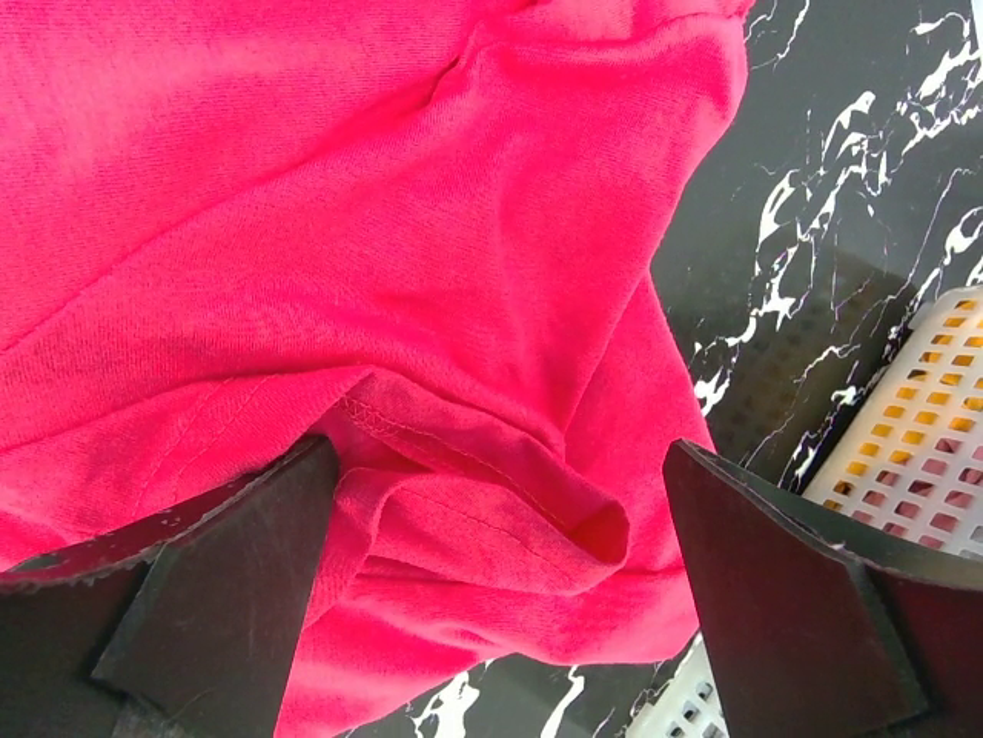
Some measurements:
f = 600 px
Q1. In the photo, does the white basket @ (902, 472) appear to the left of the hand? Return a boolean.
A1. False

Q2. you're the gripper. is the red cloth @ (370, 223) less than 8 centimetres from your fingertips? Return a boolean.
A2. True

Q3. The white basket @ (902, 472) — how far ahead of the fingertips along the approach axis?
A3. 1.8 inches

